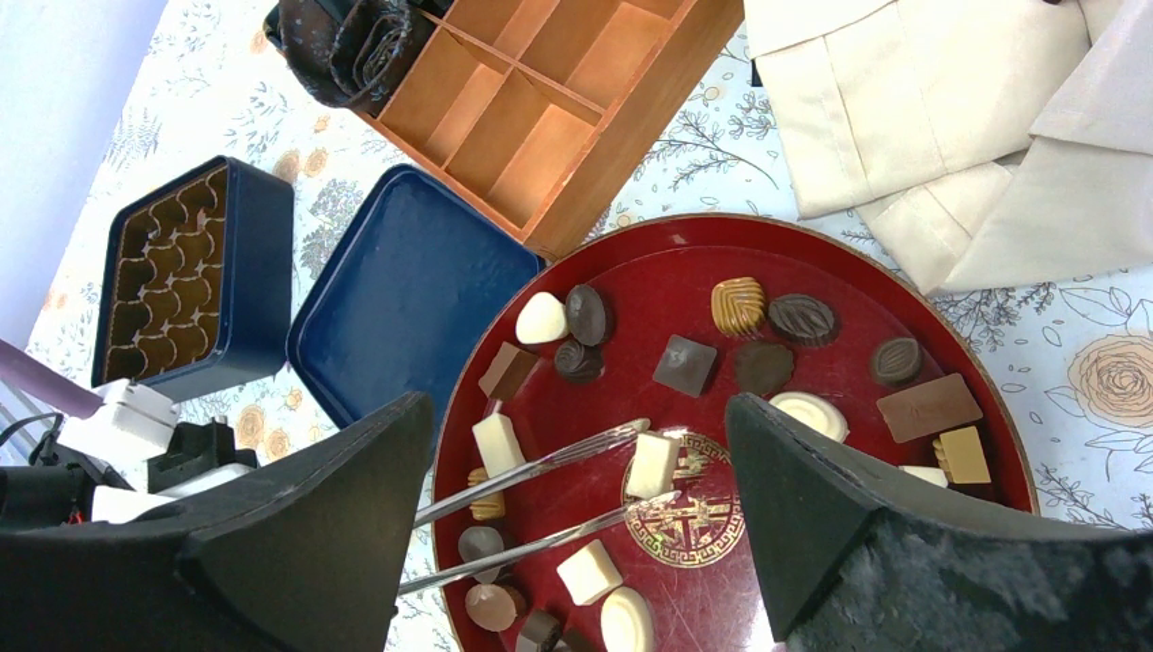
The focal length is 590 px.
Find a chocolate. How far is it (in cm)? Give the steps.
Position in the image: (806, 322)
Edge pixels: (768, 308), (838, 331)
Span in pixels = sqrt((838 - 768)^2 + (331 - 308)^2) = 74 px
Real span ≈ 3.4 cm
Distance from the camera = focal length * real span / span in pixels = 590 * 3.4 / 74 = 27.1 cm
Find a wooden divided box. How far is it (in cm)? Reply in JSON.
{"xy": [549, 82], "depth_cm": 35.6}
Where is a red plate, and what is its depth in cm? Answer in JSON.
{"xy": [658, 264], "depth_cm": 34.3}
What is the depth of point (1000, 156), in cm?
26.5
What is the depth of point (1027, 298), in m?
0.262
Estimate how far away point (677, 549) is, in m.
0.306
